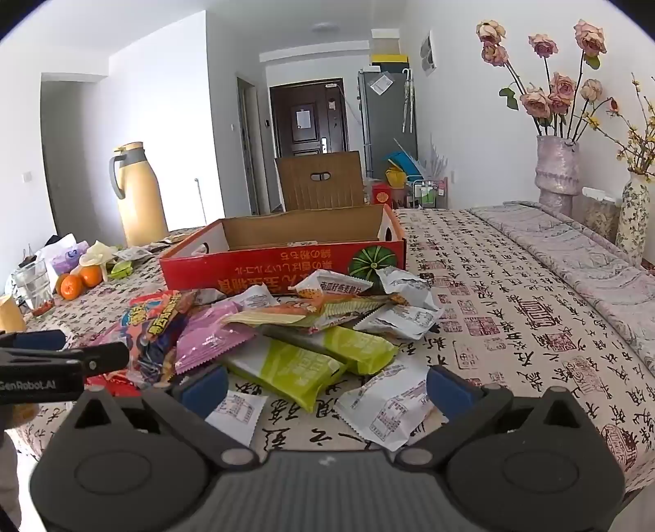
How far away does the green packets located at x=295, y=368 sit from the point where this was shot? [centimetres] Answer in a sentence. Measured from the camera, the green packets located at x=295, y=368 is 23.2 centimetres away.
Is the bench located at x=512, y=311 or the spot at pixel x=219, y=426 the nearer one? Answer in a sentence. In the comparison between the bench located at x=512, y=311 and the spot at pixel x=219, y=426, the closer to the camera is the spot at pixel x=219, y=426.
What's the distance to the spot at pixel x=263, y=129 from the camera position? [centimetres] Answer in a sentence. From the viewpoint of this photo, the spot at pixel x=263, y=129 is 388.6 centimetres away.
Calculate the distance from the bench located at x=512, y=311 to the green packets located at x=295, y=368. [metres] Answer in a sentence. The segment joining the bench located at x=512, y=311 and the green packets located at x=295, y=368 has a length of 0.252 metres.
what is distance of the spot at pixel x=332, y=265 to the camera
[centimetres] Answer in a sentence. The camera is separated from the spot at pixel x=332, y=265 by 35.7 centimetres.
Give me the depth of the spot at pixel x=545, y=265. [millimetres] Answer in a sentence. Relative to the camera, the spot at pixel x=545, y=265 sits at a depth of 414 millimetres.
